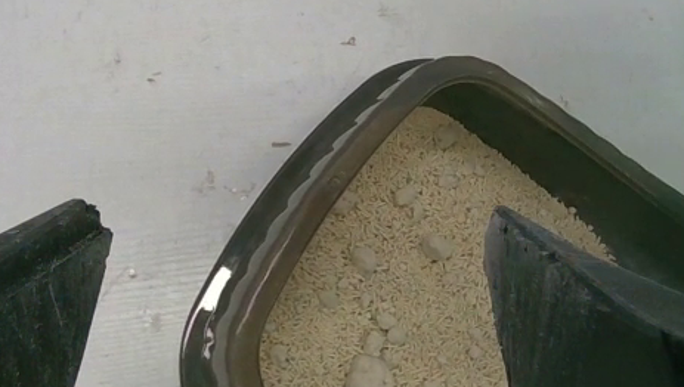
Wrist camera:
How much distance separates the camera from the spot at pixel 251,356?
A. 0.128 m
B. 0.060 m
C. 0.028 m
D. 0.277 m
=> D.
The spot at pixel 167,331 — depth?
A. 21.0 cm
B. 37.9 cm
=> B.
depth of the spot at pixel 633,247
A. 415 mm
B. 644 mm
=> A.
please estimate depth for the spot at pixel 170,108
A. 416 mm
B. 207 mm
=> A.
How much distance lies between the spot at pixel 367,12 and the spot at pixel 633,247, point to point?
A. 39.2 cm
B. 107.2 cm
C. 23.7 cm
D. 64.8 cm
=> C.
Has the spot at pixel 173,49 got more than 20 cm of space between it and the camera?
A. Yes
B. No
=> A.
